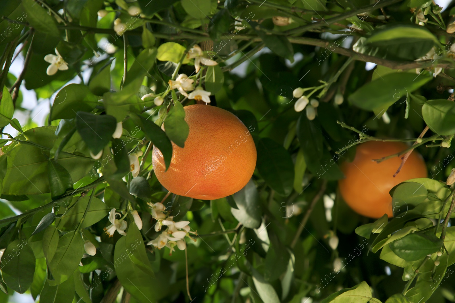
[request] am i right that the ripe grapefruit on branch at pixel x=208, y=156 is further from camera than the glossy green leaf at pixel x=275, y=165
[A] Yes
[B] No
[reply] B
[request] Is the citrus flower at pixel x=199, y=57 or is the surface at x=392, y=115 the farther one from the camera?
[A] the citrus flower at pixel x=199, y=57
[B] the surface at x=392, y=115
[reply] B
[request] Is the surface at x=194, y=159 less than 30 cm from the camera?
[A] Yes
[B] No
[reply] B
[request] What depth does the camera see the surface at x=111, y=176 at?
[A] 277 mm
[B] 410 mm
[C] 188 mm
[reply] B
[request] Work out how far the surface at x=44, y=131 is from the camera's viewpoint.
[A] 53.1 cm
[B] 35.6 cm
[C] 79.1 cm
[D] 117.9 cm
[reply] A
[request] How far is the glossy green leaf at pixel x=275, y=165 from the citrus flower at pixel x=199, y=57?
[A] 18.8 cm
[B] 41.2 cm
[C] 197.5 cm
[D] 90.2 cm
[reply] A
